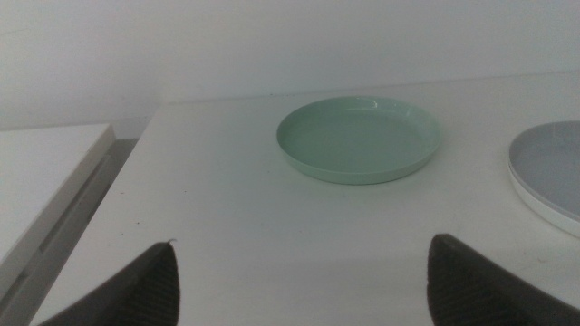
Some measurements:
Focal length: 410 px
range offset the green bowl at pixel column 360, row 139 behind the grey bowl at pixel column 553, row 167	85 millimeters.
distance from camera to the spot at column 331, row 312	283 millimeters.
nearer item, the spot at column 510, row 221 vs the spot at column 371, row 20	The spot at column 510, row 221.
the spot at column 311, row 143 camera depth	482 millimeters.
